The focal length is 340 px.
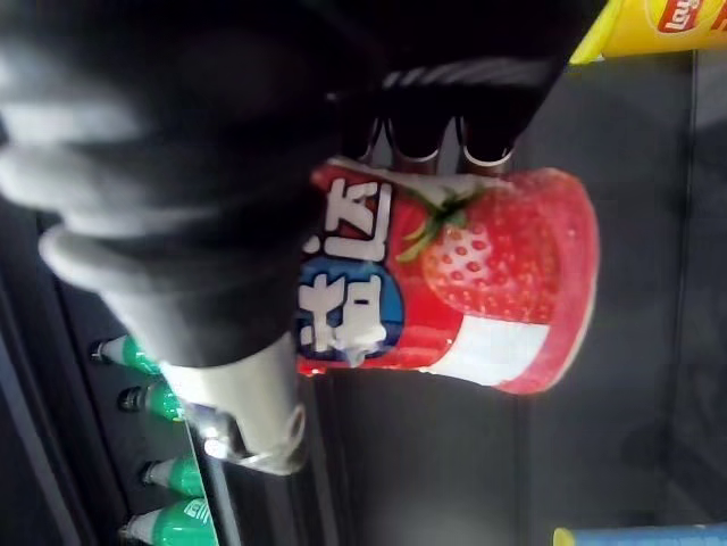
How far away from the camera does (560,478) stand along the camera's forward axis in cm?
42.6

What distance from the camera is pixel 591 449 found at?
41.0cm

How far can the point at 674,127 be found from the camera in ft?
1.082

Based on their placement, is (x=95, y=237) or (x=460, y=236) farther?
(x=460, y=236)

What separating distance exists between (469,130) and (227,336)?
3.30 inches

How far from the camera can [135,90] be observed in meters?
0.039

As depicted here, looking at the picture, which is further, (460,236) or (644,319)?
(644,319)

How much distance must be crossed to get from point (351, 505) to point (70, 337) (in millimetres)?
434

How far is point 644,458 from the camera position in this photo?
0.402m

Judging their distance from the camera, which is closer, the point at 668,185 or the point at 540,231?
the point at 540,231

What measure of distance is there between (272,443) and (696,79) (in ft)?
1.558

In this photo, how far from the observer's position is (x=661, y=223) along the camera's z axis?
1.145 feet

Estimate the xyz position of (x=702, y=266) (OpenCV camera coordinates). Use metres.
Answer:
(0.346, -0.020, 0.337)

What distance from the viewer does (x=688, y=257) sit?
1.140 ft

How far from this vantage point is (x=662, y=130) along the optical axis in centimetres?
33.2

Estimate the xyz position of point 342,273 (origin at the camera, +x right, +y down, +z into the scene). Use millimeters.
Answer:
(-3, -3, 90)

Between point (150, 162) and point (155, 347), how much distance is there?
36 millimetres

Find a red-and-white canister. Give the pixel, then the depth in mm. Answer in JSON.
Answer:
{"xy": [476, 280], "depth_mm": 90}
